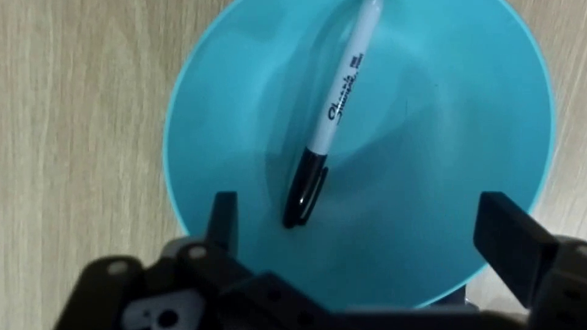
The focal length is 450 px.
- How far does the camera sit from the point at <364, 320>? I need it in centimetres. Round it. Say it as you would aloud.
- Nine centimetres.
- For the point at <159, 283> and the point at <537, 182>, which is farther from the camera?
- The point at <537, 182>.
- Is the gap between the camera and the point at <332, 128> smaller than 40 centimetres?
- Yes.
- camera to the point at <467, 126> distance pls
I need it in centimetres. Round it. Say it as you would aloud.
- Twenty-seven centimetres.
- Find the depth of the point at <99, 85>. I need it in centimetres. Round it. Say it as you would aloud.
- Twenty-five centimetres.
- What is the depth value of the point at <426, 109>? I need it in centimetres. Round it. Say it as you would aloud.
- Twenty-seven centimetres.
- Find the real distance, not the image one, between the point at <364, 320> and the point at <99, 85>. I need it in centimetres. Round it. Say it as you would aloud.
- Twenty-one centimetres.
